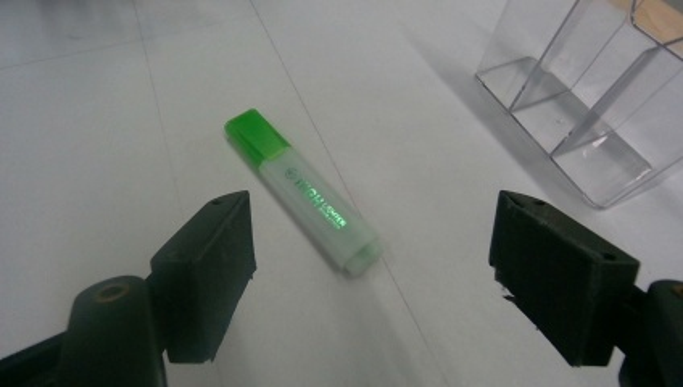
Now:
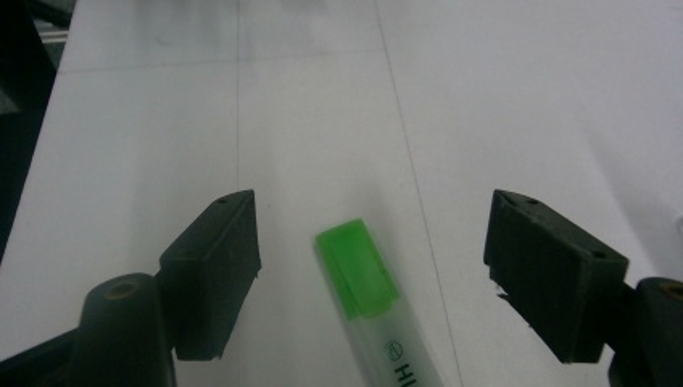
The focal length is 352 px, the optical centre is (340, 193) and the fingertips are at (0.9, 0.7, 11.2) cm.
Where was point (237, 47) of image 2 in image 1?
[140, 31]
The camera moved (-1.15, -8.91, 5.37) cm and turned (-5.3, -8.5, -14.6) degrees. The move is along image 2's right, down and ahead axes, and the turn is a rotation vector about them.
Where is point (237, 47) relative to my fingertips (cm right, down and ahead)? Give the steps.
Same point in image 1: (140, 31)
Lens distortion: small
Corrected for the turn = (140, 31) rotated by (5.3, 8.5, 14.6) degrees = (245, -38)
Parallax in y = -38 - 47 = -85 px
Pixels from centre = -38 - 193 = -231 px
Depth = (focal length · move down - pixels from centre · move ahead) / parallax = (352 · (-8.91) - (-231) · 5.37) / (-85) = (-3136.32 - (-1240.47)) / (-85) = -1895.85 / (-85) = 22.3 cm
Right of the camera = (x - centre x) · depth / focal length = (237 - 340) · 22.3 / 352 = -6.5 cm
Down from the camera = (y - centre y) · depth / focal length = (47 - 193) · 22.3 / 352 = -9.2 cm
Offset = (right, down, depth) - fingertips = (-6.5, -9.2, 22.3) - (0.9, 0.7, 11.2) = (-7.4, -9.9, 11.1) cm
Is that point where the fingertips would close? no
